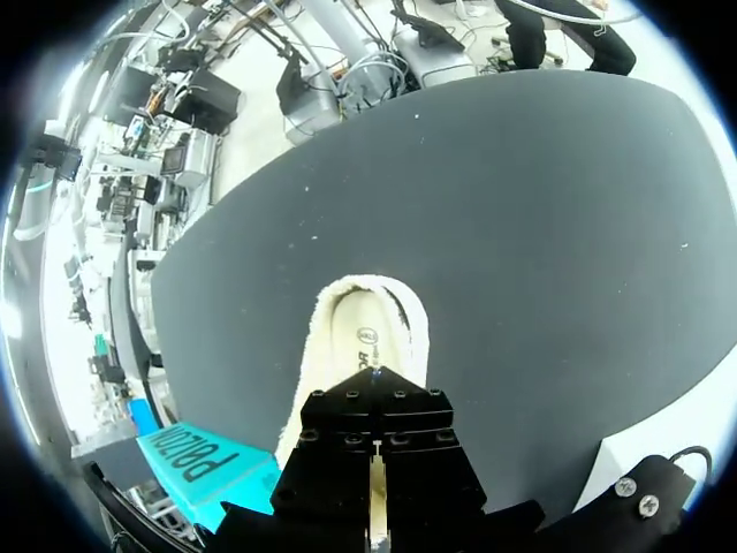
Prompt: Does the camera see the surface at (380,376) at a greater distance than the insole located at (366,339)?
[a] No
[b] Yes
Response: a

Prompt: The surface at (380,376) is how far from the insole located at (366,339)?
[a] 6.6 centimetres
[b] 1.6 centimetres
[c] 3.3 centimetres
[d] 0.8 centimetres
Response: a

Prompt: How far from the camera would you say the surface at (470,348) is?
[a] 33.6 centimetres
[b] 67.2 centimetres
[c] 16.8 centimetres
[d] 134.4 centimetres
Response: c

Prompt: does the camera sit more than 30 centimetres from the surface at (575,364)
[a] No
[b] Yes
Response: a

Prompt: Say the depth of the surface at (427,202).
[a] 174.7 centimetres
[b] 81.5 centimetres
[c] 38.0 centimetres
[d] 17.7 centimetres
Response: d

Prompt: Order the surface at (198,205) and the surface at (211,244) by distance to the camera: which is closest?
[a] the surface at (211,244)
[b] the surface at (198,205)
Response: a

Prompt: What's the range from the camera to the surface at (379,350)?
[a] 33.7 centimetres
[b] 16.3 centimetres
Response: b

